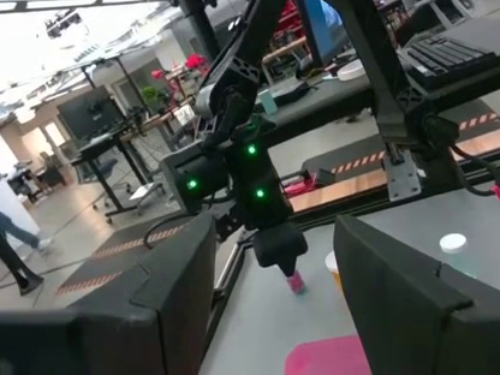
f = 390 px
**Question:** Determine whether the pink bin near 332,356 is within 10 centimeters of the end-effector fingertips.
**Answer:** no

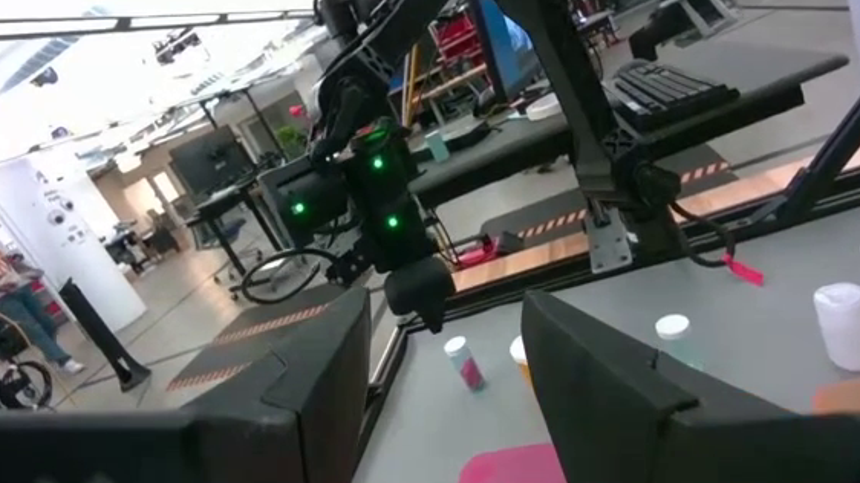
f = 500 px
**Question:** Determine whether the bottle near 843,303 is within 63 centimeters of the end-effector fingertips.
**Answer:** yes

